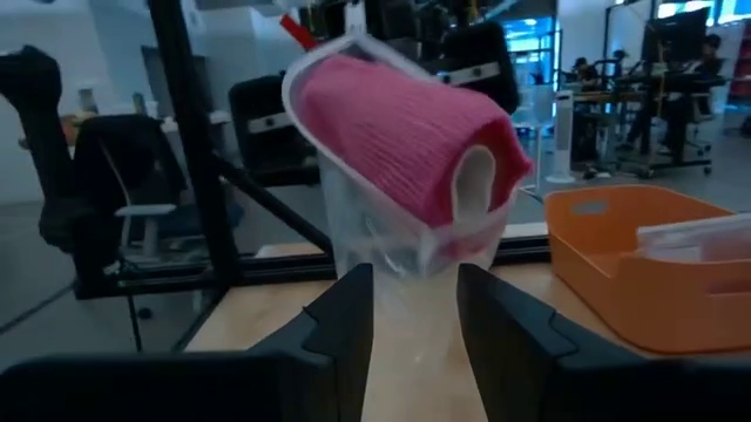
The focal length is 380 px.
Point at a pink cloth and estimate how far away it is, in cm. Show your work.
Position in the image: (400, 123)
Edge pixels: (374, 183), (445, 86)
Span in pixels = √((445 − 374)² + (183 − 86)²) = 120 px
Physical span ≈ 3.9 cm
Distance = focal length × physical span / span in pixels = 380 × 3.9 / 120 = 12.3 cm
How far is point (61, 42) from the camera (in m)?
3.80
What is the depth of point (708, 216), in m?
0.49
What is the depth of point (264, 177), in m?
0.26
